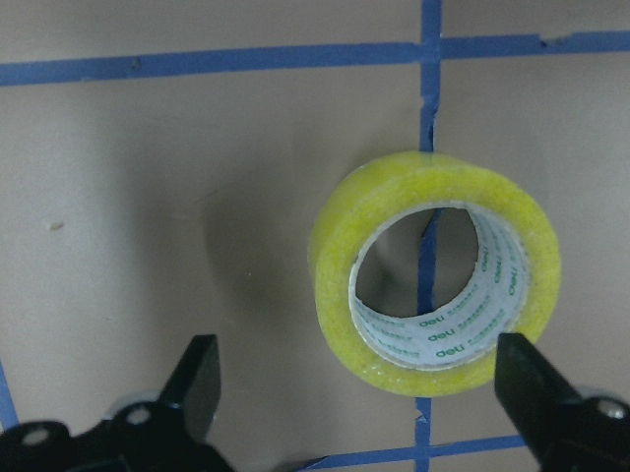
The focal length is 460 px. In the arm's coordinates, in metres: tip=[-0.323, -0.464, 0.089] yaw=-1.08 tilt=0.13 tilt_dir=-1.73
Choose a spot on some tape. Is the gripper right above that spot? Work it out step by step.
Tape: pixel (438, 353)
Going straight down, the gripper lands at: (341, 296)
Gap right in the picture ≈ 0.049 m
Gap up in the picture ≈ -0.039 m
Picture right, in the arm's axes = (cos(yaw), sin(yaw)) = (cos(-1.08), sin(-1.08)) = (0.471, -0.882)
Picture up, in the arm's axes = (-sin(yaw), cos(yaw)) = (0.882, 0.471)
Move = gap right * picture right + gap up * picture up = 0.049 * (0.471, -0.882) + (-0.039) * (0.882, 0.471) = (-0.011, -0.062) m
Target = tip + move = (-0.323, -0.464) + (-0.011, -0.062) = (-0.334, -0.526) m
Length of the move = sqrt((-0.011)^2 + (-0.062)^2) = 0.063 m
Lined up (within 0.02 m)? 0.063 >= 0.02, so no
